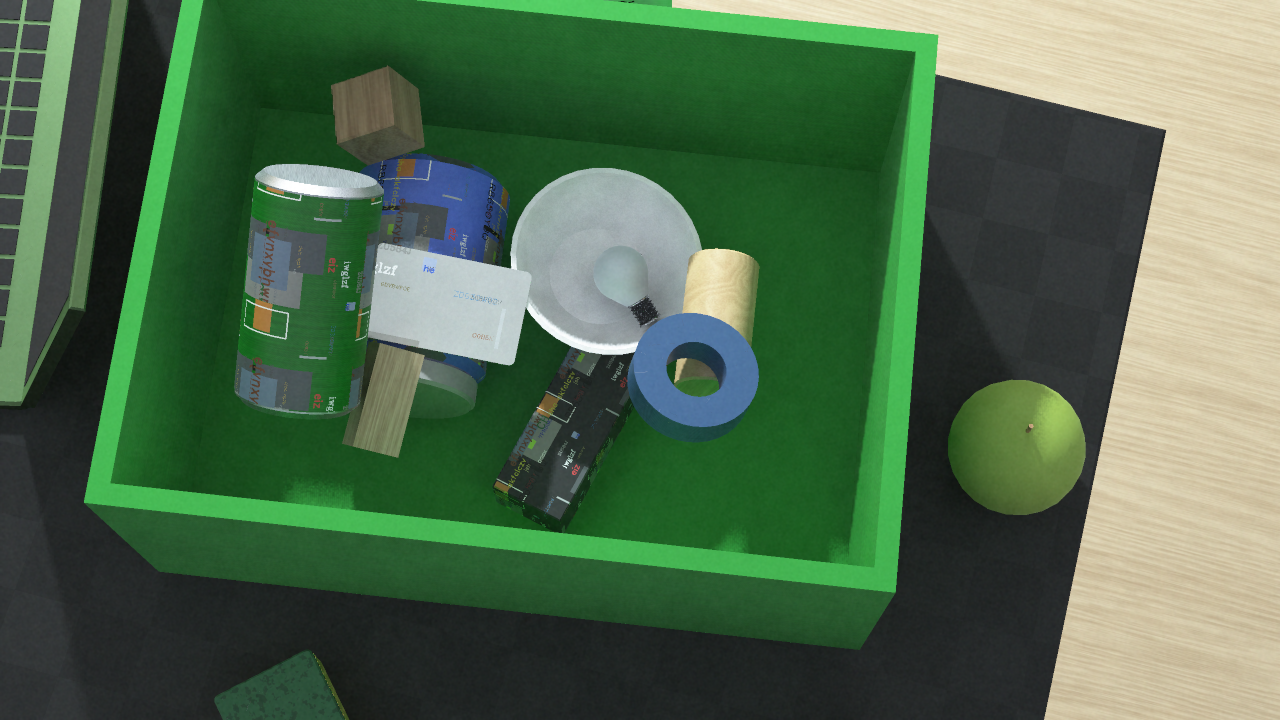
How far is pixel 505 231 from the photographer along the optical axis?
1.207 m

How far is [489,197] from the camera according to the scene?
117.9 centimetres

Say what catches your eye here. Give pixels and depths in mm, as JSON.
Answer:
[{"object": "cube", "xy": [377, 115], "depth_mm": 1141}, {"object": "bowl", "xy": [578, 239], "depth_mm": 1192}]

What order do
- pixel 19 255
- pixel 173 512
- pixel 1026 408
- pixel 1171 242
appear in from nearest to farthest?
1. pixel 173 512
2. pixel 1026 408
3. pixel 19 255
4. pixel 1171 242

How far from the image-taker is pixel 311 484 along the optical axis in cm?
120.2

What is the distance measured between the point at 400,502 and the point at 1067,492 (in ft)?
1.237

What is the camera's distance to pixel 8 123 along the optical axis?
49.49 inches

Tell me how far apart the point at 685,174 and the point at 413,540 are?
0.338m

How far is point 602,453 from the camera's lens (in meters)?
1.184

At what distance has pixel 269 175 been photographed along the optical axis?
1.055 m

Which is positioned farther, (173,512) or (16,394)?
(16,394)

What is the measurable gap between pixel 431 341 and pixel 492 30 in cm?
17.2

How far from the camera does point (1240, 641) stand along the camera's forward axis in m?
2.107

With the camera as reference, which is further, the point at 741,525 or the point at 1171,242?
the point at 1171,242

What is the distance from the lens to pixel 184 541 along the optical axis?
1.094m

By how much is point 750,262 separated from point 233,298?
31.6cm

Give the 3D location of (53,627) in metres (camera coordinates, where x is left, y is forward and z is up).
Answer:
(0.331, 1.180, -0.151)

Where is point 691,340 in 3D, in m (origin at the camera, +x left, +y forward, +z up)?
(-0.027, 1.092, 0.010)
